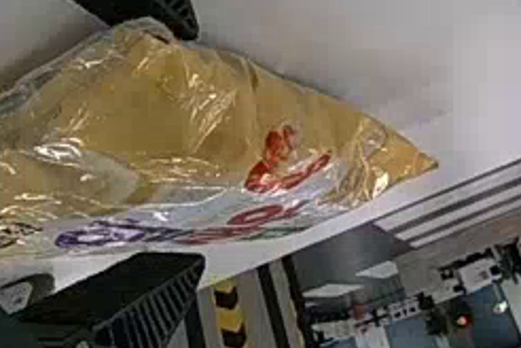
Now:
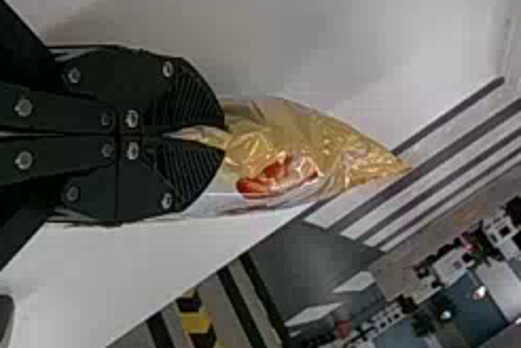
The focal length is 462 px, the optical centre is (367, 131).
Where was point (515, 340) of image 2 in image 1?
out of view
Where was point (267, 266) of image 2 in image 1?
hidden
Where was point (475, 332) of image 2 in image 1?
[487, 343]
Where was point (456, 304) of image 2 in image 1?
[474, 313]
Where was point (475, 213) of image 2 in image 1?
[513, 228]
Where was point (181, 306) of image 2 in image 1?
hidden
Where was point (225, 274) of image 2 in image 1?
hidden
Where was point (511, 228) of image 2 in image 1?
out of view
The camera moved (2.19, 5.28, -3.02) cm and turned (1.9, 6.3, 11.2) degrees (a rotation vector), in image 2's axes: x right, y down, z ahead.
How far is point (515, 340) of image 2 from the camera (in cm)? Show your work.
In image 1: out of view, so can't triangulate
Depth ~ 1064.3 cm
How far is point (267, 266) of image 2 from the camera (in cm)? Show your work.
In image 1: hidden, so can't triangulate
Depth ~ 370.2 cm
